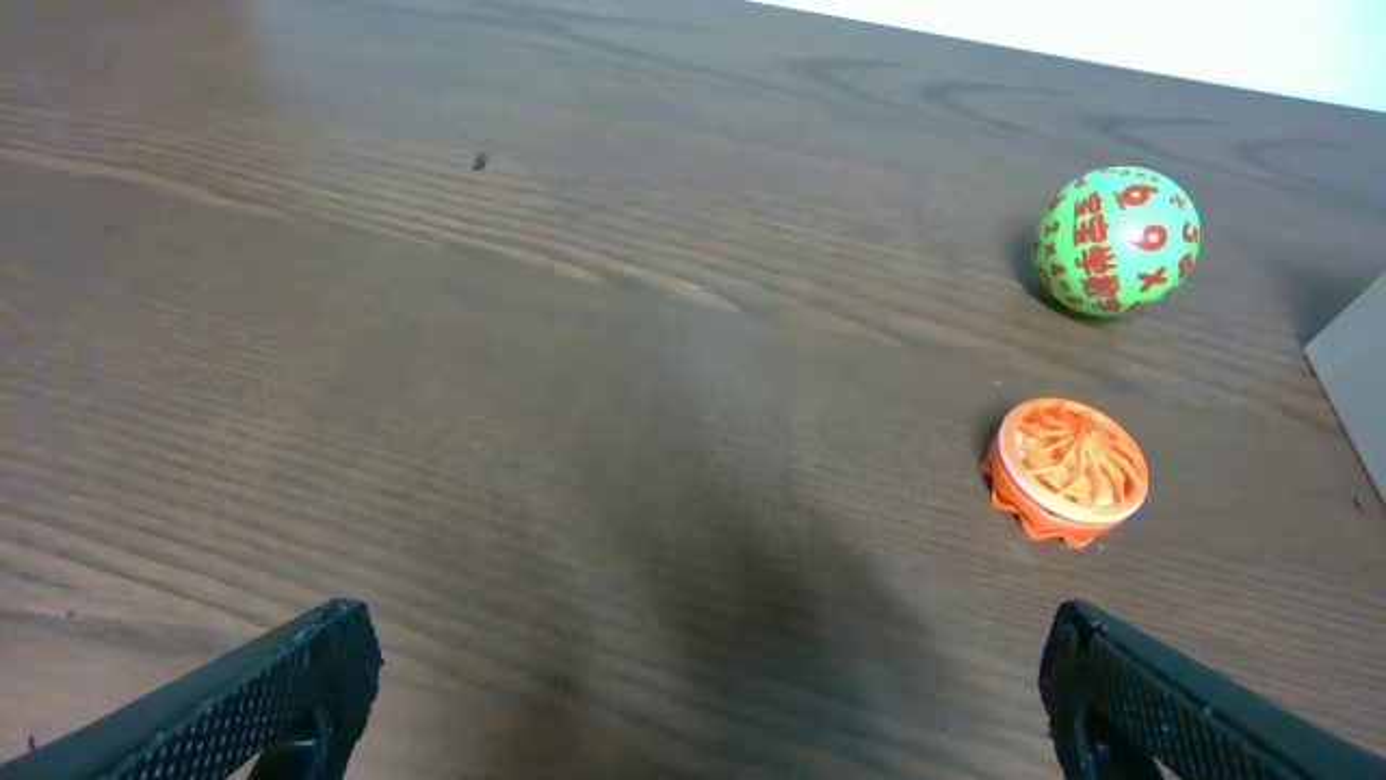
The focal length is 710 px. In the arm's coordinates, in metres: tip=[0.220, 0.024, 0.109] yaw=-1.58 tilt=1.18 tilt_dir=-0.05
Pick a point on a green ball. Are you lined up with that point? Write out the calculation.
Green ball: at (1116, 243)
Where the gripper would land if lowered straight down: below the image
Gap right in the image ≈ 0.180 m
Gap up in the image ≈ 0.203 m
Image right, in the arm's axes = (cos(yaw), sin(yaw)) = (cos(-1.58), sin(-1.58)) = (-0.009, -1.000)
Image up, in the arm's axes = (-sin(yaw), cos(yaw)) = (1.000, -0.009)
Move = gap right × image right + gap up × image up = 0.180 × (-0.009, -1.000) + 0.203 × (1.000, -0.009) = (0.201, -0.182) m
New position = tip + move = (0.220, 0.024) + (0.201, -0.182) = (0.421, -0.158) m
Length of the move = √(0.201² + (-0.182)²) = 0.271 m
Lined up (within 0.02 m)? 0.271 ≥ 0.02, so no
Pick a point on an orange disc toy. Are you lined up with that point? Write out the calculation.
Orange disc toy: at (1066, 464)
Where the gripper would land if lowered straight down: below the image
Gap right in the image ≈ 0.138 m
Gap up in the image ≈ 0.105 m
Image right, in the arm's axes = (cos(yaw), sin(yaw)) = (cos(-1.58), sin(-1.58)) = (-0.009, -1.000)
Image up, in the arm's axes = (-sin(yaw), cos(yaw)) = (1.000, -0.009)
Move = gap right × image right + gap up × image up = 0.138 × (-0.009, -1.000) + 0.105 × (1.000, -0.009) = (0.104, -0.139) m
New position = tip + move = (0.220, 0.024) + (0.104, -0.139) = (0.324, -0.115) m
Length of the move = √(0.104² + (-0.139)²) = 0.174 m
Lined up (within 0.02 m)? 0.174 ≥ 0.02, so no
